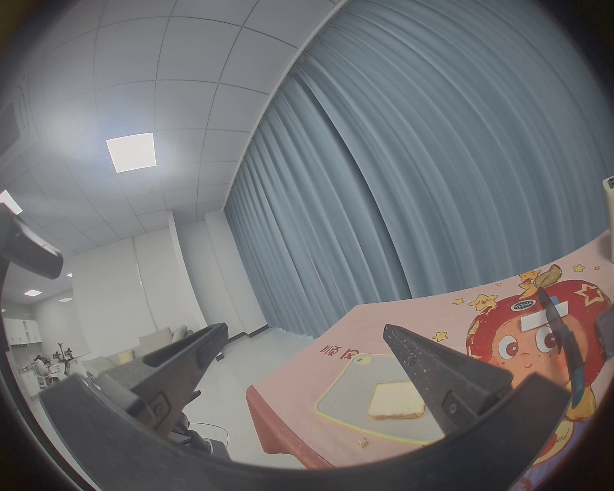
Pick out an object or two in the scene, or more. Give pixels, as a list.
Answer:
- bread [397,401]
- teal handle [578,386]

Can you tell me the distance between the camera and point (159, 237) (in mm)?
2769

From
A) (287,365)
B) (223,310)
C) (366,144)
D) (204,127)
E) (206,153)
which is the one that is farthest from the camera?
(223,310)

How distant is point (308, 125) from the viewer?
1.277 m

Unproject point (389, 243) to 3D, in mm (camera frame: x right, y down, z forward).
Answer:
(553, -18, 1051)

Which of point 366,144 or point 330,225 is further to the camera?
point 330,225

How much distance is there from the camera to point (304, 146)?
4.578 feet

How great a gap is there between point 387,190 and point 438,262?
540 mm

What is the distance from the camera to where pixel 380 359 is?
0.328 meters

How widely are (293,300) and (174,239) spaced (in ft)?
8.192

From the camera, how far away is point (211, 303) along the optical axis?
3099 millimetres

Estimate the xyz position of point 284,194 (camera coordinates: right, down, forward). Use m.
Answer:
(-0.247, -0.557, 1.753)

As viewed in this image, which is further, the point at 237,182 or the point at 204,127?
the point at 237,182

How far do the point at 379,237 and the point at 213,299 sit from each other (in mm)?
3427

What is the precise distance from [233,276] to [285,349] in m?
1.910

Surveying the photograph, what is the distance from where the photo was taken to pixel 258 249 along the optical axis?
2622 mm

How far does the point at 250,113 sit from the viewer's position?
5.272ft

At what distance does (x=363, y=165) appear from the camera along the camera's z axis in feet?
3.326
